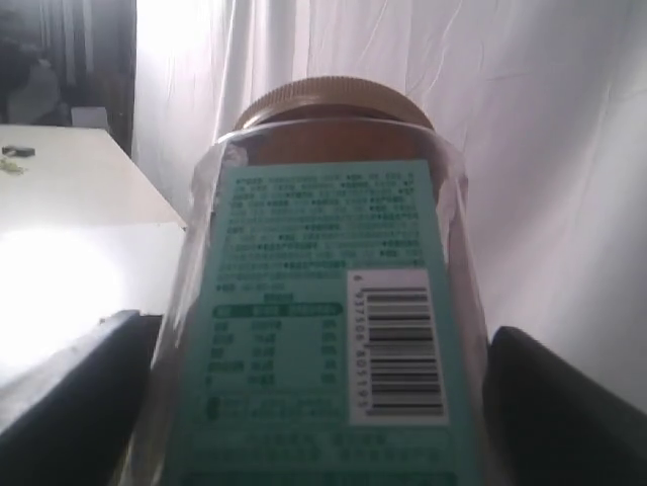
Tell me whether the point at <32, 82> is closer to the camera than the point at <278, 207>.
No
Which is farther from the spot the photo was taken from, the point at <341, 342> or the point at <585, 72>?
The point at <585, 72>
Less than 6.5 centimetres between the lens and the point at <266, 194>?
No
Find the distance between the point at <134, 181> and the point at <32, 82>.
169.4 centimetres
How far is the point at <581, 329> from me, looking through this camera?
42.7 centimetres
Quick sanity check: the point at <134, 181> more than 110 centimetres out from the camera?
Yes
what's the real distance the point at <341, 342> to the point at <278, 207>
2.8 centimetres
What distance separates the point at <585, 72> from the point at <581, 329>?
21.6 centimetres
